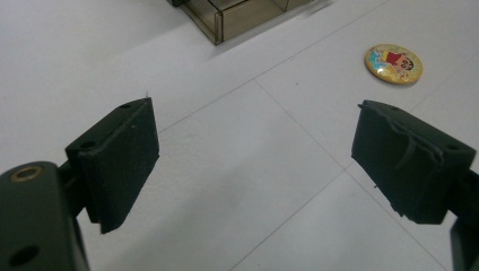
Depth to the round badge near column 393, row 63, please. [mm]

Around 193 mm.

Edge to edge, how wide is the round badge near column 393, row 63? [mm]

Around 44 mm.

